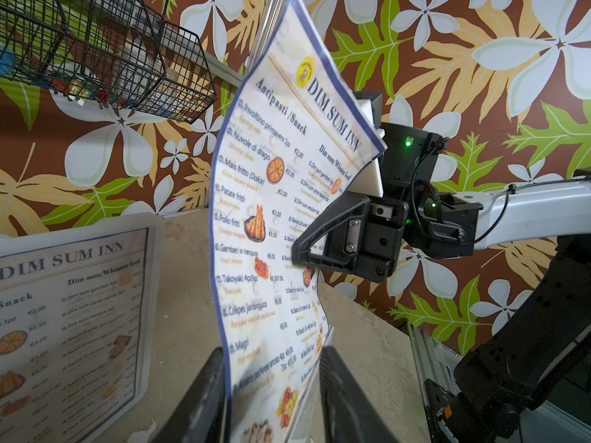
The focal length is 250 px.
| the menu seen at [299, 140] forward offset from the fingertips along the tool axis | 80 millimetres. |
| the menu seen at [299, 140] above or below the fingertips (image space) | Above. |
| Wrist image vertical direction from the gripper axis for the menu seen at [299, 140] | Up. |
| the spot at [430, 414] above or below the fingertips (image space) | Below. |
